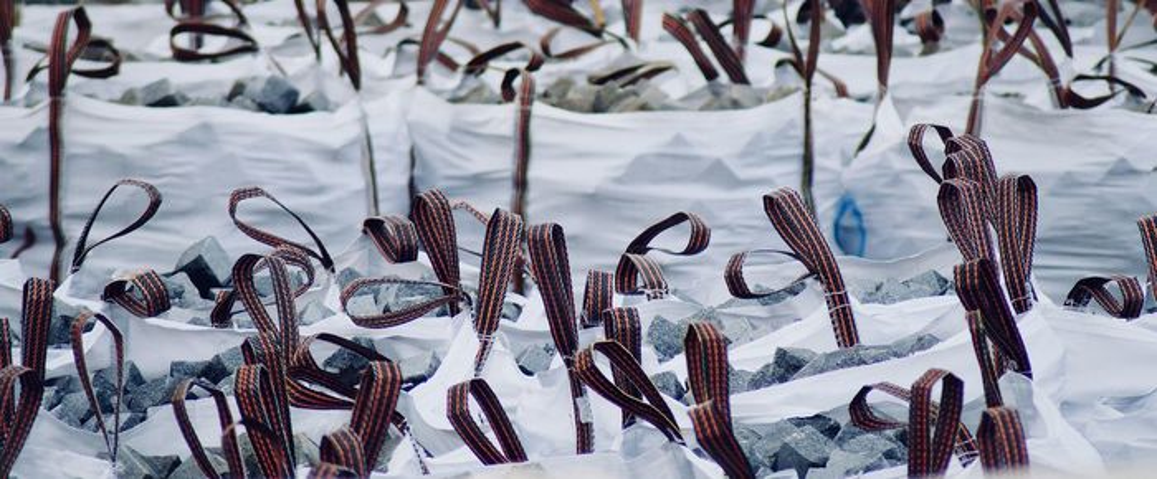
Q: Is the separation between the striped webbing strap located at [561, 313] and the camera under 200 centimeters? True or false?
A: False
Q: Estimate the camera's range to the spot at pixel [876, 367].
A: Somewhere near 360 centimeters.
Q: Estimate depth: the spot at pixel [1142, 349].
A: About 367 centimeters from the camera.
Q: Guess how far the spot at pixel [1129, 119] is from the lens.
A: Roughly 503 centimeters from the viewpoint.
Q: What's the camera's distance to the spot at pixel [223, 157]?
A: Close to 511 centimeters.
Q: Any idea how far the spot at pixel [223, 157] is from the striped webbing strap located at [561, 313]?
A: ~170 centimeters
